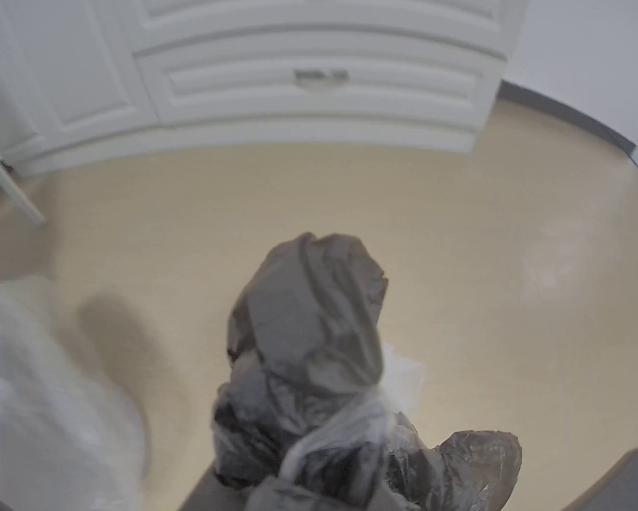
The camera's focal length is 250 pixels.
From where the picture was taken, the point at (406,40) is about 386 mm away.
The camera is separated from the point at (431,229) by 449 mm.
From where the picture was taken, the point at (441,328) is about 345 mm away.
From the camera's viewpoint, the closer of the point at (367,194) and the point at (461,362) is the point at (461,362).
Relative to the camera, the point at (502,322) sits at a depth of 352 mm.
